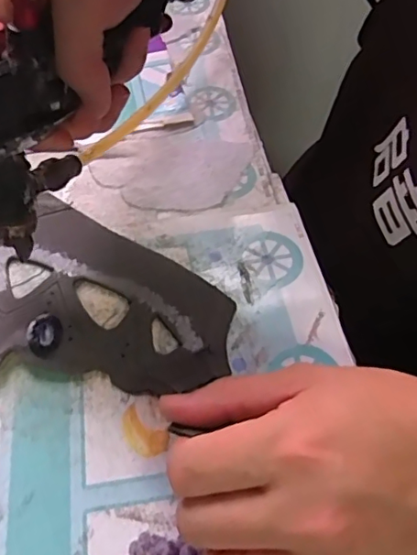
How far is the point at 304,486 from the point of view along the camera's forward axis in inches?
8.39

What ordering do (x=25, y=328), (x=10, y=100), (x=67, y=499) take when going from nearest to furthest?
1. (x=10, y=100)
2. (x=67, y=499)
3. (x=25, y=328)

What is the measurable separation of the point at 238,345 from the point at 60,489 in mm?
113

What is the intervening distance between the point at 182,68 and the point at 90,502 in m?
0.30

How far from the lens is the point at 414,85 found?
30.3 centimetres

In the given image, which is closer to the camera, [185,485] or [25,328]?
[185,485]

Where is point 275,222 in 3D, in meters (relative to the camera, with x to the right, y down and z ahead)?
(0.043, -0.036, 0.355)

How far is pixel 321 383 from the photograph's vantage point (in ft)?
0.81

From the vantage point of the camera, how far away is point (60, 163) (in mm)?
301

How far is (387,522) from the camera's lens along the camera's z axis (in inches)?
8.67

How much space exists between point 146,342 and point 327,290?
0.356 ft

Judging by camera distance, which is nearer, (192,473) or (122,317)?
(192,473)

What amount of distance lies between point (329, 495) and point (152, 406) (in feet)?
0.35

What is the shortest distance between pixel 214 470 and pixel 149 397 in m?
0.08

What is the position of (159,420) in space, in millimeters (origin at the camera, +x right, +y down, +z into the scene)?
(-25, 71, 286)

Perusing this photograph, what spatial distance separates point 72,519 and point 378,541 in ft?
0.43

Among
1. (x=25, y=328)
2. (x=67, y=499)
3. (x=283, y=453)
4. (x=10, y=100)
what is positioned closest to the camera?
(x=283, y=453)

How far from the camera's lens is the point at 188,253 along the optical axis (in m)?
0.34

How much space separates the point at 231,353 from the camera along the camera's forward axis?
30.7 centimetres

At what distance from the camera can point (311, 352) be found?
30.5 cm

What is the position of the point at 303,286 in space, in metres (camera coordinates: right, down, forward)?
(0.055, 0.004, 0.327)

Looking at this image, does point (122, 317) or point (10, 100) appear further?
point (122, 317)

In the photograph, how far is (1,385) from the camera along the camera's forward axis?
0.30 metres
